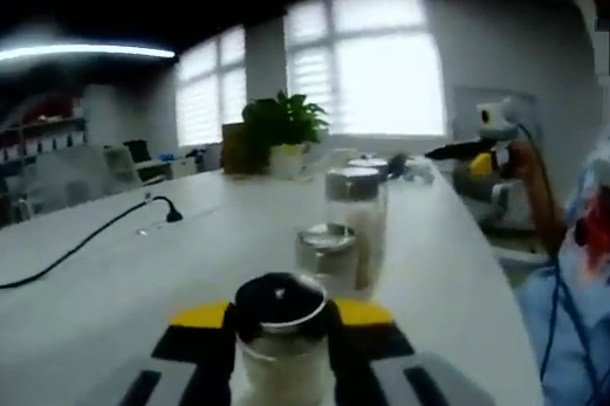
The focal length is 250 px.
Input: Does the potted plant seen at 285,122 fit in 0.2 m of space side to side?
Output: nope
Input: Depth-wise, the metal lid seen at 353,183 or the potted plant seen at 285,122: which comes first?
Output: the metal lid
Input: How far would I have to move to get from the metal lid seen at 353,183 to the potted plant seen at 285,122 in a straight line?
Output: about 33.4 in
